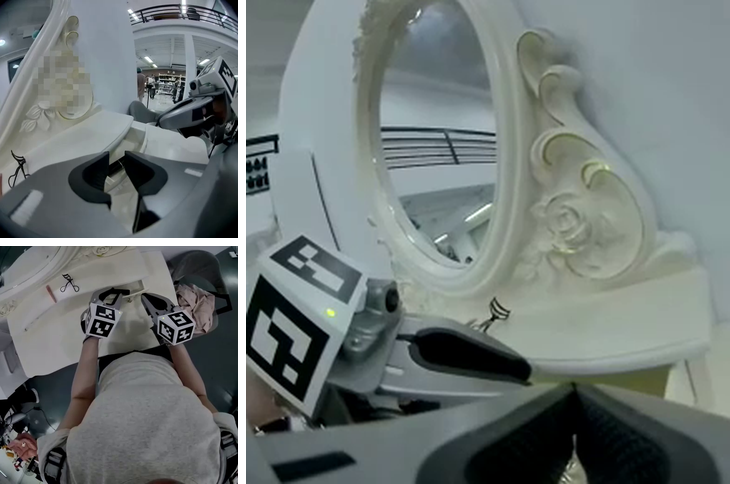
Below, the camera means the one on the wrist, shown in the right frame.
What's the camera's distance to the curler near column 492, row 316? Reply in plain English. Around 376 millimeters.
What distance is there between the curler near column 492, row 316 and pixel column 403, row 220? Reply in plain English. Best guess: 393 millimeters.
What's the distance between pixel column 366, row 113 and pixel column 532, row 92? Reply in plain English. approx 540 millimeters
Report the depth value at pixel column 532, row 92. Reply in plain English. 278 millimeters, roughly.
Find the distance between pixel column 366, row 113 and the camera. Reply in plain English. Its depth is about 640 millimeters.
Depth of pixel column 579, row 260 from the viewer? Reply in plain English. It's about 288 millimeters away.
